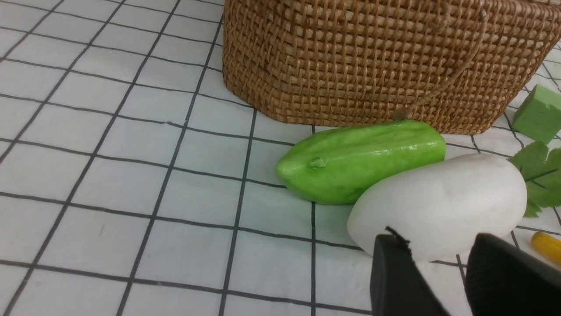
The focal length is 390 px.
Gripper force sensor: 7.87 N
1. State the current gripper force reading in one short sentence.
The gripper force sensor reads 7.87 N.
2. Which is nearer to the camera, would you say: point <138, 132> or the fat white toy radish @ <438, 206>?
Going with the fat white toy radish @ <438, 206>.
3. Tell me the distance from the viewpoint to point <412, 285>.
Roughly 86 mm from the viewpoint.
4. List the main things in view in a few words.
wicker basket, green toy vegetable, white toy radish, black gripper fingers
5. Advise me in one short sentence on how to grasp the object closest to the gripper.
Close the fingers gently across its narrow middle, since its smooth, rounded surface could slip.
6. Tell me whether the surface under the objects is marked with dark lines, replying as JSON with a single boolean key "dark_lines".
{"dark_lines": true}
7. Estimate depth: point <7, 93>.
About 263 mm.
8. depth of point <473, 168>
That's 224 mm.
